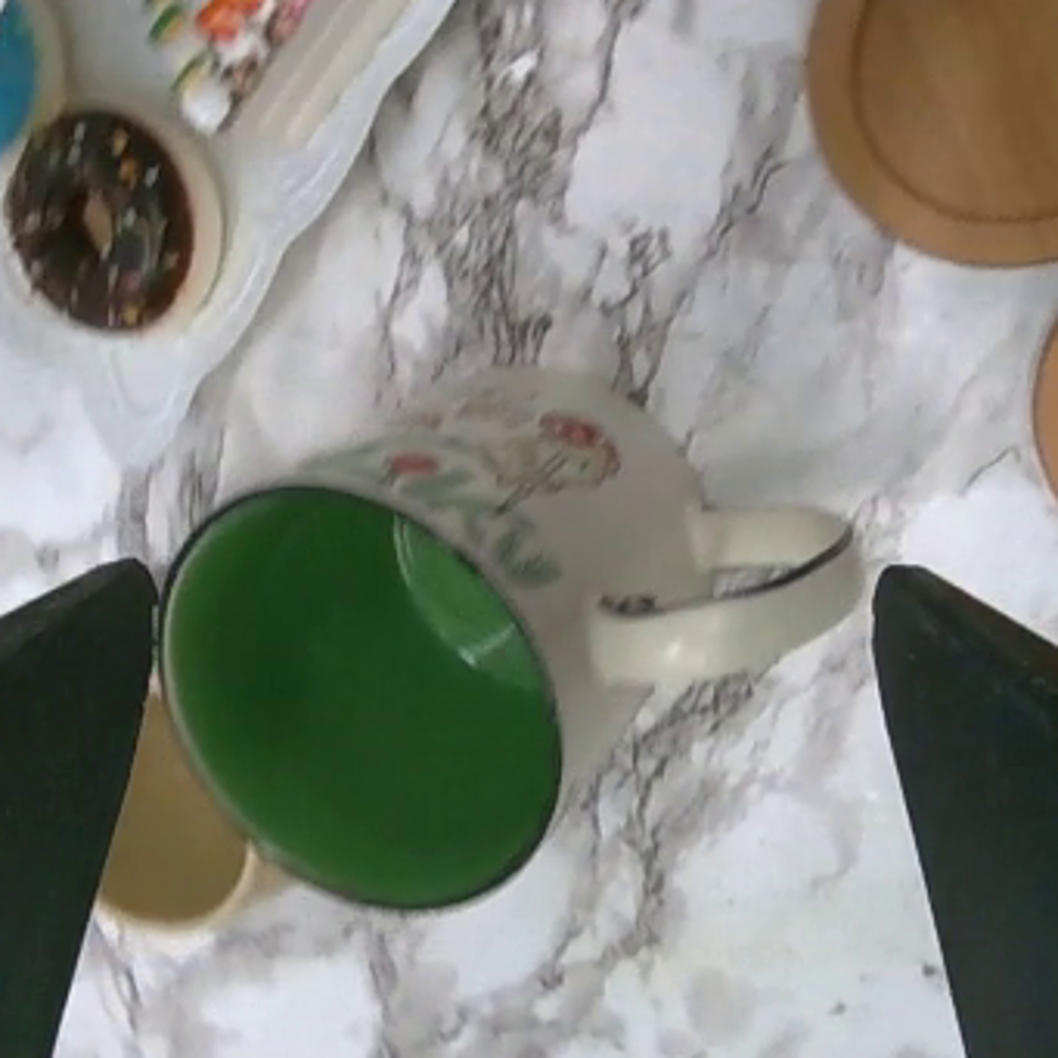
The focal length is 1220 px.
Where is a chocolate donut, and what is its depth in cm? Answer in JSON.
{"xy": [103, 209], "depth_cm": 35.4}
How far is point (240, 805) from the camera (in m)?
0.284
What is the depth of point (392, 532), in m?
0.361
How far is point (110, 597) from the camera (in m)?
0.136
